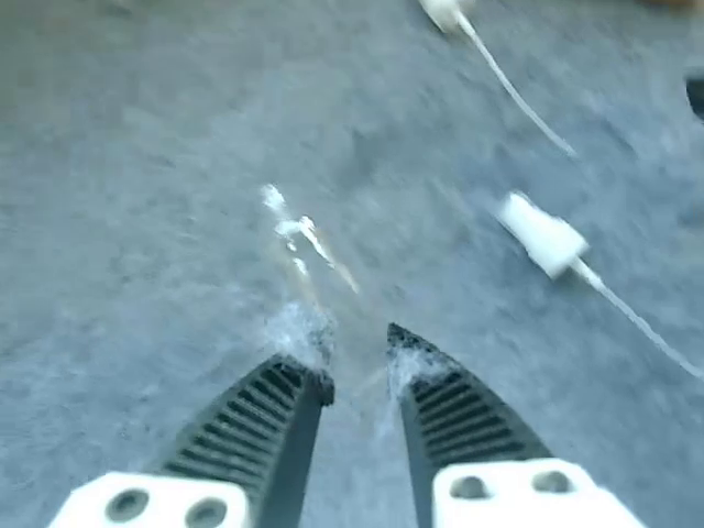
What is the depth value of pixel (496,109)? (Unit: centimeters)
26.3 centimetres
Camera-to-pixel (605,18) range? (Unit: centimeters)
26.5 centimetres
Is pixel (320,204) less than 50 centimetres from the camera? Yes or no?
yes
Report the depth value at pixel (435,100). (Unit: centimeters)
27.1 centimetres
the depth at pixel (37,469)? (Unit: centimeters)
26.3 centimetres
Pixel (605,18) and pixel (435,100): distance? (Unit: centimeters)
9.9 centimetres
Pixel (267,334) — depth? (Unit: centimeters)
25.6 centimetres
